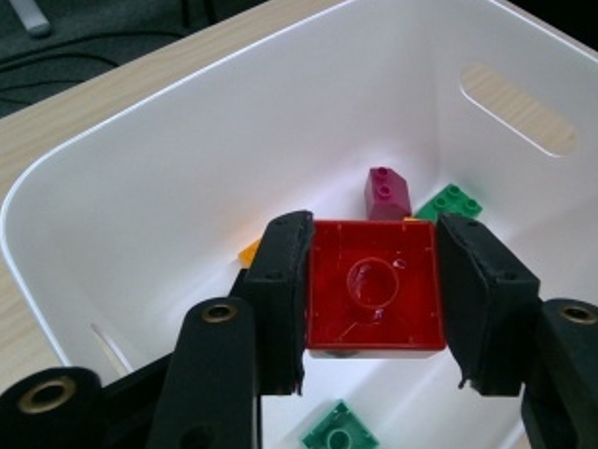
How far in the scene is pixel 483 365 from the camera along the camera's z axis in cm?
7.2

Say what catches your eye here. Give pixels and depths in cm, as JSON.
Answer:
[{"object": "maroon brick", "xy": [388, 192], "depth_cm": 29.6}, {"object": "bin", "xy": [219, 141], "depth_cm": 22.6}, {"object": "red brick", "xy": [372, 294], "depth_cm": 9.2}]

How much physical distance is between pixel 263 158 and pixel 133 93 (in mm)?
207

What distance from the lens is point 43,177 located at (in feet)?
0.55

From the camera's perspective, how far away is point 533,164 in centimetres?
25.2

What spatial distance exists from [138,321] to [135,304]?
1.2cm

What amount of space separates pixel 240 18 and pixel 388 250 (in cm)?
44.1

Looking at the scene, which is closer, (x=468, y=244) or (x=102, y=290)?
(x=468, y=244)

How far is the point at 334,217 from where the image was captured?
1.040 feet

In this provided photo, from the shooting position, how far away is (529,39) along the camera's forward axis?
21.5cm

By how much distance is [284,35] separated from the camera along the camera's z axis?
0.684 feet

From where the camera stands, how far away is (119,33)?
145.6 centimetres

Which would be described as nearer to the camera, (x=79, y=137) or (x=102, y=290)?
(x=79, y=137)

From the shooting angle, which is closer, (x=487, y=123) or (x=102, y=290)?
(x=102, y=290)

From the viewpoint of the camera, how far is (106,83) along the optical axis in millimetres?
406

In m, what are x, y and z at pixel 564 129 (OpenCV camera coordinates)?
(0.249, -0.089, 0.368)

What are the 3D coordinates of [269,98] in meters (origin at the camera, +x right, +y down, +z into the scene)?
(-0.016, -0.069, 0.231)

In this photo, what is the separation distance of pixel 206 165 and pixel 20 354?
0.17 meters
